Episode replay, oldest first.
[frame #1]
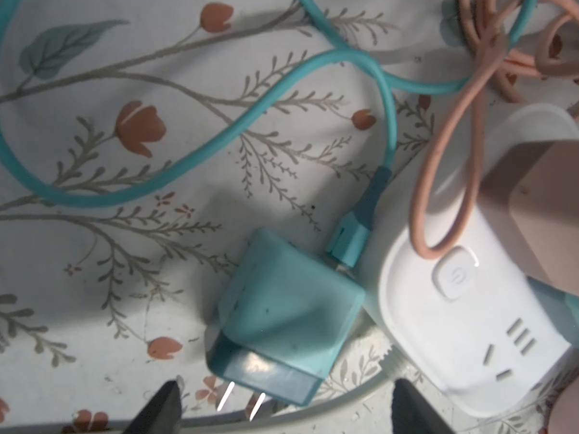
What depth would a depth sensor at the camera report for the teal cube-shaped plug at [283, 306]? roughly 10.2 centimeters
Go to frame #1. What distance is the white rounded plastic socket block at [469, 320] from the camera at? roughly 11.9 centimeters
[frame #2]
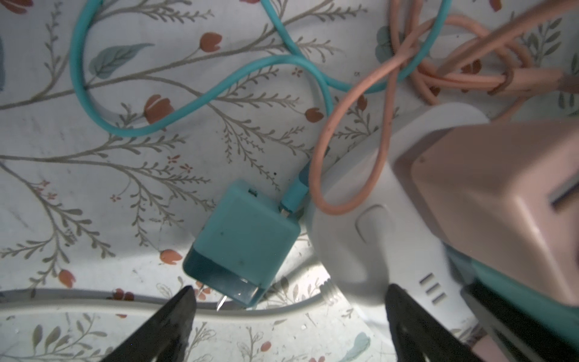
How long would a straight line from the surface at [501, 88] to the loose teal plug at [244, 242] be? roughly 14.6 centimeters
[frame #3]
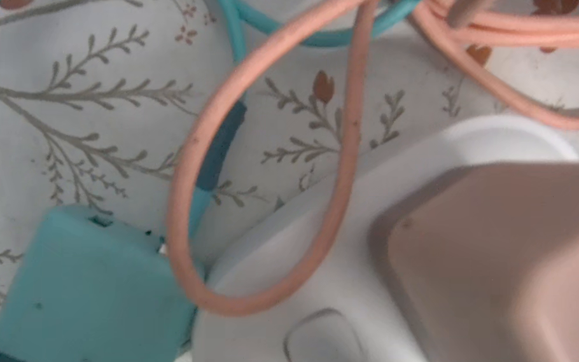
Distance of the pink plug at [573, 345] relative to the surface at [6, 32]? roughly 13.0 centimeters
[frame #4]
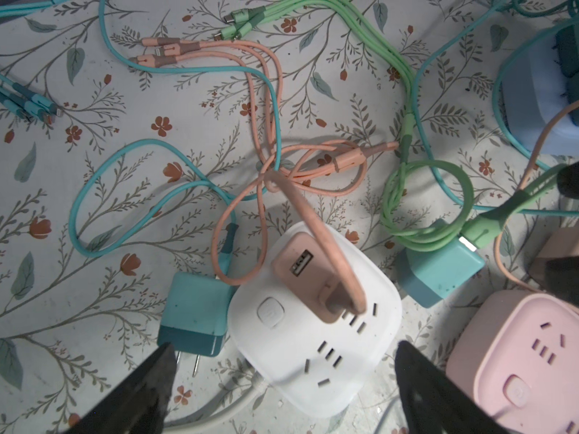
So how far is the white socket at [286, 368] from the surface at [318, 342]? roughly 2.4 centimeters
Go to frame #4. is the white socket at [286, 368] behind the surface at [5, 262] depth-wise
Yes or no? no
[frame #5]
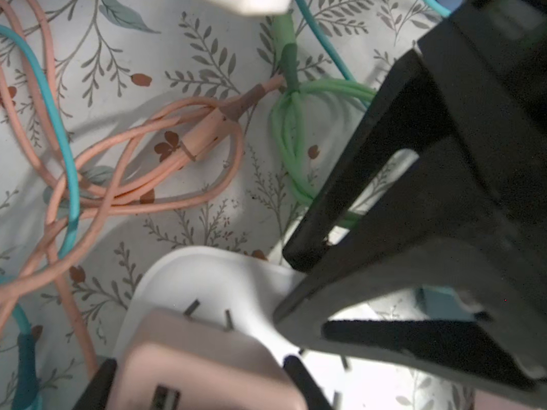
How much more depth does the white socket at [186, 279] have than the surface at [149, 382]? roughly 5.1 centimeters
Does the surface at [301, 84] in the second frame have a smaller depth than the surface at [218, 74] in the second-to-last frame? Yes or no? yes
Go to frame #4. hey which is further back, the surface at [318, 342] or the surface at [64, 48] the surface at [64, 48]
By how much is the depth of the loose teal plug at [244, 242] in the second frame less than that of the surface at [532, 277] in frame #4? 11.3 centimeters
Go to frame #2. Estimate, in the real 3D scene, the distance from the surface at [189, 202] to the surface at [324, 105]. roughly 9.0 centimeters
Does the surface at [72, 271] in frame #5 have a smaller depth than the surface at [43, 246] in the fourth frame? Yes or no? yes
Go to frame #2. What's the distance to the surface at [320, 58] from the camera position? roughly 10.7 centimeters
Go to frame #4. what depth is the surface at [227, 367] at roughly 17.7 centimeters
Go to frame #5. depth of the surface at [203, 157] roughly 15.8 centimeters
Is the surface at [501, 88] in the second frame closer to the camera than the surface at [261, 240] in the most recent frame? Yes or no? yes
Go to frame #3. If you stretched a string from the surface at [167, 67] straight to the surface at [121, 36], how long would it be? roughly 1.4 centimeters
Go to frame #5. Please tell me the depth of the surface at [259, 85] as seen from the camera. roughly 14.3 centimeters
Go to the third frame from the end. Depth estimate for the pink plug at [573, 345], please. roughly 4.9 centimeters
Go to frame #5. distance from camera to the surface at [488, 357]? roughly 9.9 centimeters
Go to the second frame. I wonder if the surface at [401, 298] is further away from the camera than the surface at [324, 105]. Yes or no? no
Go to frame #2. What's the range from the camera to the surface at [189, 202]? roughly 11.3 centimeters
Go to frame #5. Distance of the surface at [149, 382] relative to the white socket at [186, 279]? roughly 5.2 centimeters
